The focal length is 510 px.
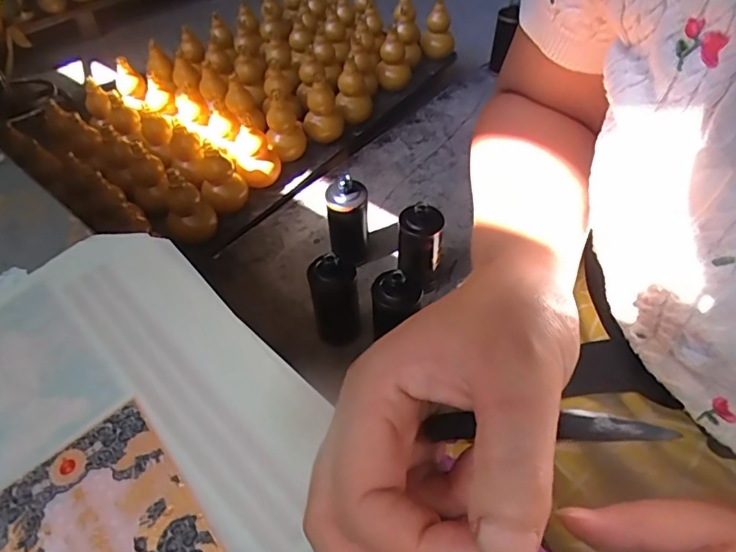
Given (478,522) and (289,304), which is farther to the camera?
(289,304)

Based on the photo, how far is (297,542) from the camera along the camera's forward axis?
25.6 centimetres

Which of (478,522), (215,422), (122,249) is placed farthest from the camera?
(122,249)

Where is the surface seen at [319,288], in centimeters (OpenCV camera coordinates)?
(-8.2, 2.1, 88.0)

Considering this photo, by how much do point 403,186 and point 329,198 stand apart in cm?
29.9

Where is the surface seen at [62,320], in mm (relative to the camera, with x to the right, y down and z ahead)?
(-213, 31, 356)

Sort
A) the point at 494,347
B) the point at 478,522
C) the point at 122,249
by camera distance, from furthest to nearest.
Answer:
1. the point at 122,249
2. the point at 494,347
3. the point at 478,522

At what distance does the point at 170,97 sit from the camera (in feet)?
4.15

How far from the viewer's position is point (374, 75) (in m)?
1.36

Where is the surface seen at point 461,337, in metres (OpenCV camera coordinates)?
(0.031, 0.020, 0.172)

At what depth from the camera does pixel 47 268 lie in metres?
0.39

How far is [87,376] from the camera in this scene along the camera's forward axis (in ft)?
1.07

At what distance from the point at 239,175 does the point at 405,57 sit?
60.4 cm

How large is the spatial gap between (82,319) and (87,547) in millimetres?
152

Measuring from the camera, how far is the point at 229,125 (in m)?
1.17

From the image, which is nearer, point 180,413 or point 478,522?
point 478,522

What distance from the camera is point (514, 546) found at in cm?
13.4

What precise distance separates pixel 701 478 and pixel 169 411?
294mm

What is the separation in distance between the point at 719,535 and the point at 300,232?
3.144 ft

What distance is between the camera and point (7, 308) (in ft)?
1.21

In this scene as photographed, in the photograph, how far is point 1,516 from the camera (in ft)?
0.91

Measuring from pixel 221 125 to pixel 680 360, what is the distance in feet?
3.67

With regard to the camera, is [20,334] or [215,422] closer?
[215,422]
